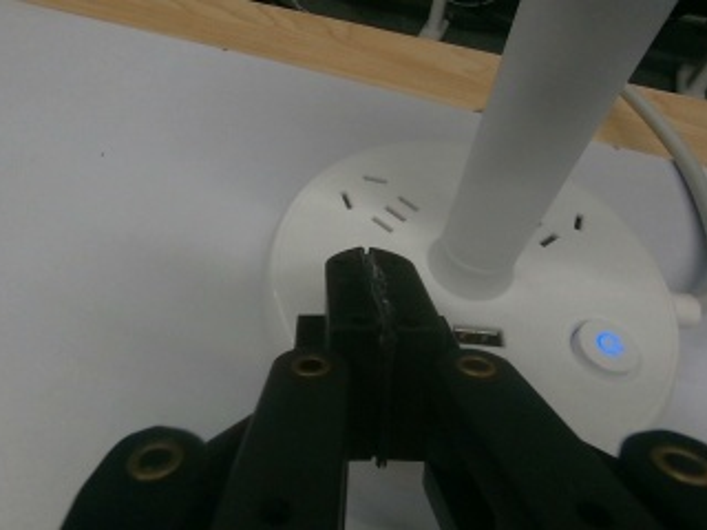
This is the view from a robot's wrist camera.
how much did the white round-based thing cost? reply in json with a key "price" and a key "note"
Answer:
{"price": null, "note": "can't tell the price from a photo"}
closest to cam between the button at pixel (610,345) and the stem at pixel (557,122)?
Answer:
The stem
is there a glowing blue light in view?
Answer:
yes, there is
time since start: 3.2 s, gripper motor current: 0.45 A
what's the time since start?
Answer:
3.2 s
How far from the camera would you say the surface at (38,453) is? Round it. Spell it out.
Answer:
Twelve centimetres
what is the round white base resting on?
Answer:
the round white base is on a pale, flat surface.
